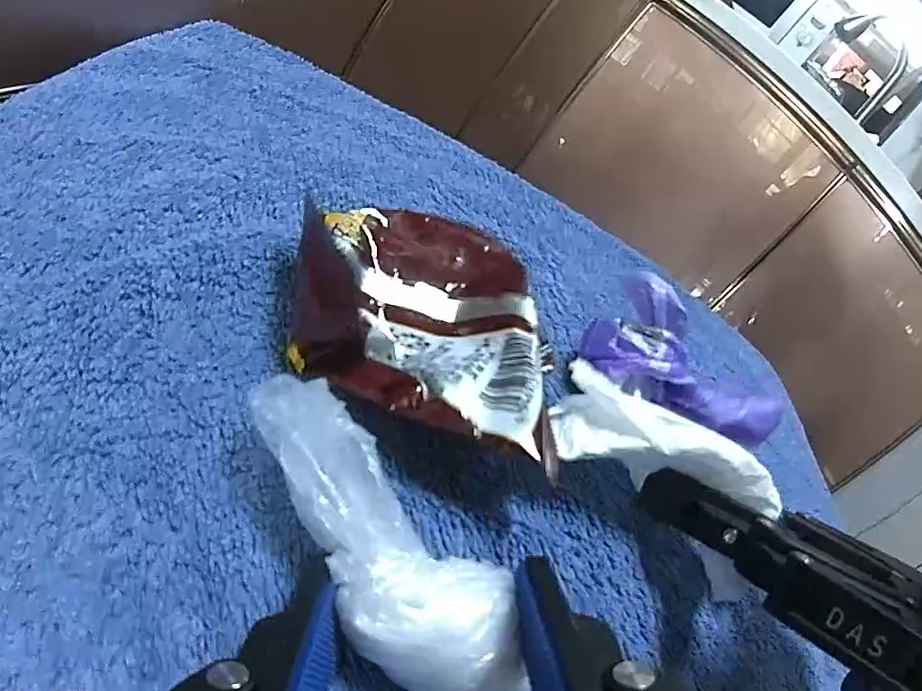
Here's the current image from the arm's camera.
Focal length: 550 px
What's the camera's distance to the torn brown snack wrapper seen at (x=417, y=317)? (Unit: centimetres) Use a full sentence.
The torn brown snack wrapper seen at (x=417, y=317) has a depth from the camera of 16.6 cm.
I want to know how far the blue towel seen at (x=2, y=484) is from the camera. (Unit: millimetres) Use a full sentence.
From where the picture was taken, the blue towel seen at (x=2, y=484) is about 94 mm away.
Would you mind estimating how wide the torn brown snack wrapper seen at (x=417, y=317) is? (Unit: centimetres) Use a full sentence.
The physical width of the torn brown snack wrapper seen at (x=417, y=317) comes out to 7.7 cm.
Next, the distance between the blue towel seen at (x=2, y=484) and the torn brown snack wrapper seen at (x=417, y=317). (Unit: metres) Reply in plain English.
Straight-line distance, the blue towel seen at (x=2, y=484) to the torn brown snack wrapper seen at (x=417, y=317): 0.124 m.
